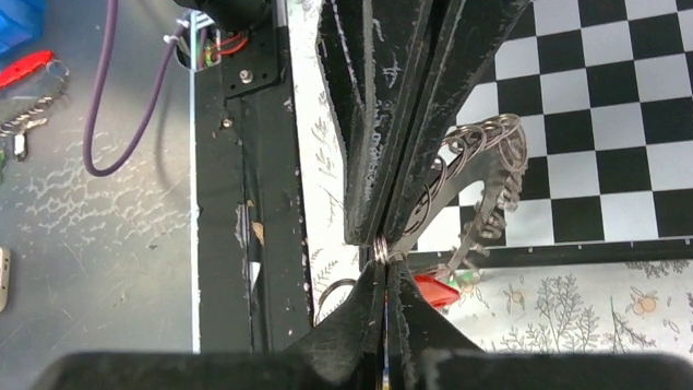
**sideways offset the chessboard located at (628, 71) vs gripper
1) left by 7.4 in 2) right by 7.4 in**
2) right by 7.4 in

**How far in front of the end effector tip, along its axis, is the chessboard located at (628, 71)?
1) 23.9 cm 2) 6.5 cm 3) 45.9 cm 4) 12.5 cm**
1) 23.9 cm

